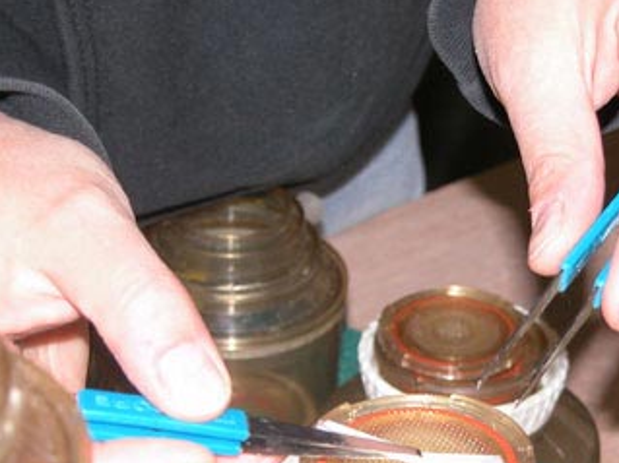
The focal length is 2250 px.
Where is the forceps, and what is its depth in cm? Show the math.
Location: (222, 429)
Edges: (78, 405), (420, 452)
Span in the image = √((420 − 78)² + (452 − 405)²) = 345 px
Physical span ≈ 8.5 cm
Depth = focal length × physical span ÷ span in the image = 2250 × 8.5 ÷ 345 = 55.4 cm
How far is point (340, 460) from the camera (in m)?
0.561
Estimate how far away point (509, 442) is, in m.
0.564
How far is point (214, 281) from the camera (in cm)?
79.2
